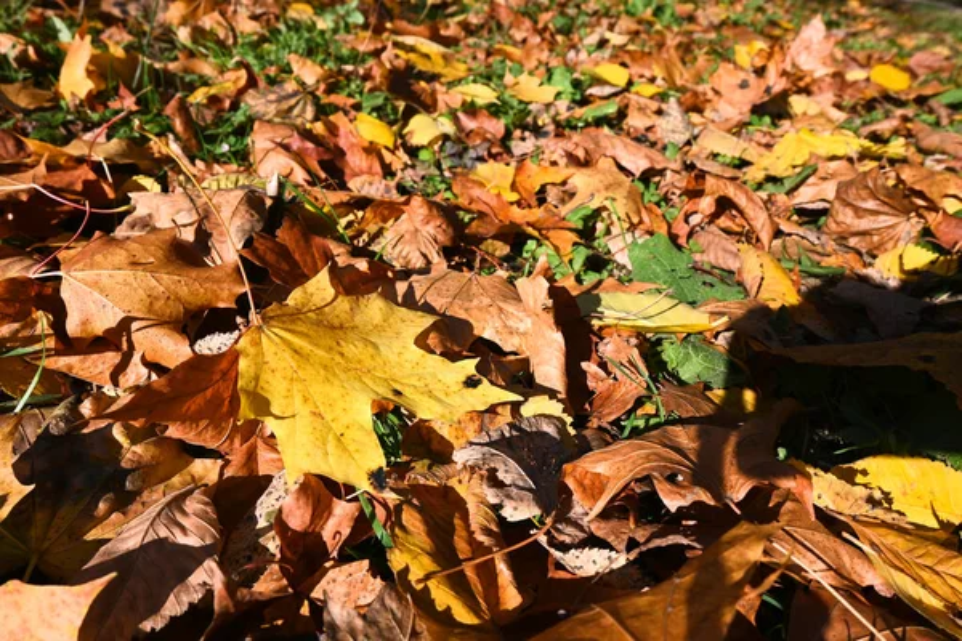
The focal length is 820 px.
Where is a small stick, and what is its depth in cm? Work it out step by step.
Location: (491, 555)
Edge pixels: (420, 584), (553, 523)
Span in the image = √((553 - 420)² + (584 - 523)²) = 146 px
True span ≈ 5.9 cm
Depth = focal length · true span / span in the image = 820 · 5.9 / 146 = 33.1 cm
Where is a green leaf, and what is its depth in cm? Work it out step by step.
Location: (677, 273)
Edge pixels: (629, 249), (741, 298)
Span in the image = √((741 - 629)² + (298 - 249)²) = 122 px
True span ≈ 8.2 cm
Depth = focal length · true span / span in the image = 820 · 8.2 / 122 = 55.1 cm
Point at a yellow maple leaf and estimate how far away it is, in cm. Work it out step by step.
Location: (347, 377)
Edge pixels: (241, 374), (517, 396)
Span in the image = √((517 - 241)² + (396 - 374)²) = 277 px
True span ≈ 12.3 cm
Depth = focal length · true span / span in the image = 820 · 12.3 / 277 = 36.4 cm
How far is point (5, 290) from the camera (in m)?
0.392
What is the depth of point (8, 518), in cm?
33.3
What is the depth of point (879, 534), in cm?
36.5
